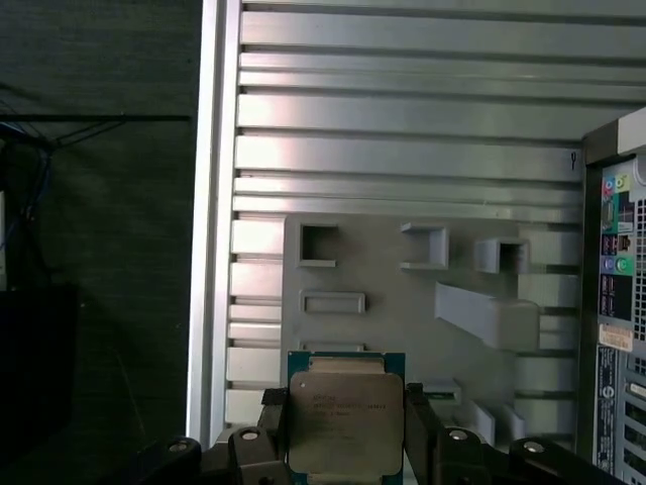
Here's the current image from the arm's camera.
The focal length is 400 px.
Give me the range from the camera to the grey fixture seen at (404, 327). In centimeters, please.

Around 36.9 centimeters

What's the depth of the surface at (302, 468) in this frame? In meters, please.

Around 0.149 meters

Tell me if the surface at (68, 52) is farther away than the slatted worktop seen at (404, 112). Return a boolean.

True

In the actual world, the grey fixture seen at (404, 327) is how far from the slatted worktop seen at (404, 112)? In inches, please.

Around 8.0 inches

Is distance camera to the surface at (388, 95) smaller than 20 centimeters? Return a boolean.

False

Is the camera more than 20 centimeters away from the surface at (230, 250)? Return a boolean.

True

